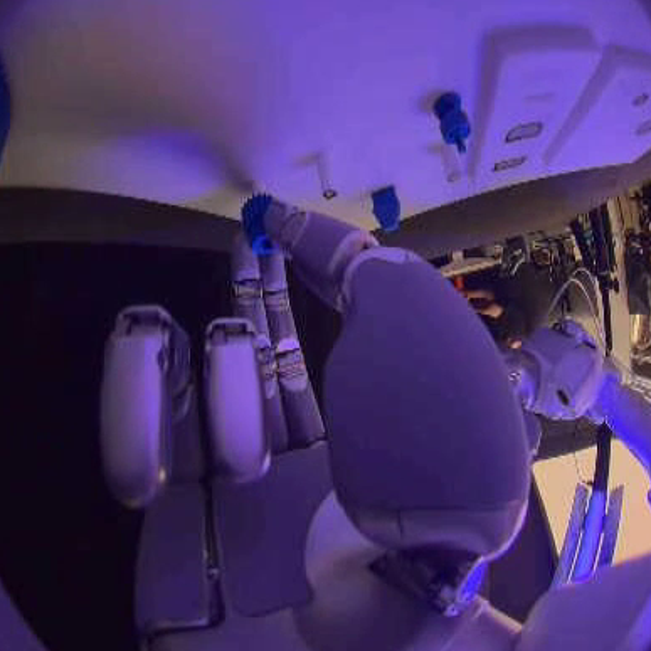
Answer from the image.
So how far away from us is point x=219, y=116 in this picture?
66 mm.
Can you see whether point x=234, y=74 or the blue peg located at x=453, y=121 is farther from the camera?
The blue peg located at x=453, y=121.
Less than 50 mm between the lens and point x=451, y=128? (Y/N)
N.
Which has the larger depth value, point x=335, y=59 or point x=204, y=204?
Point x=204, y=204.
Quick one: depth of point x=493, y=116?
73 mm.
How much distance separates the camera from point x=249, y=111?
69 mm.
